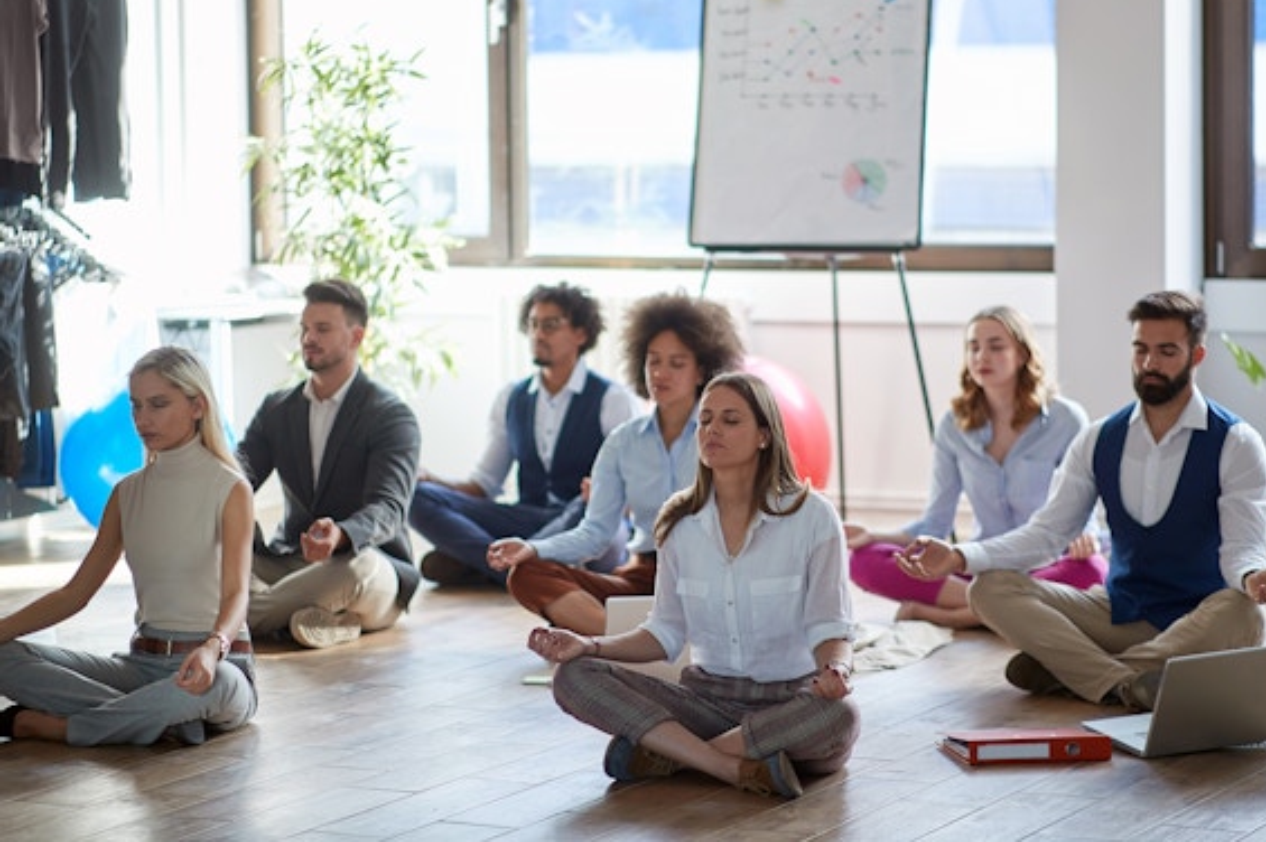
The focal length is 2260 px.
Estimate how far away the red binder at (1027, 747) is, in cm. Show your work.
Edges: (943, 747), (1112, 744)
Physical size: about 31.5 cm
Size in pixels = sqrt((1112 - 943)^2 + (747 - 744)^2) = 169 px
Depth = focal length * physical size / size in pixels = 2260 * 31.5 / 169 = 421.2 cm
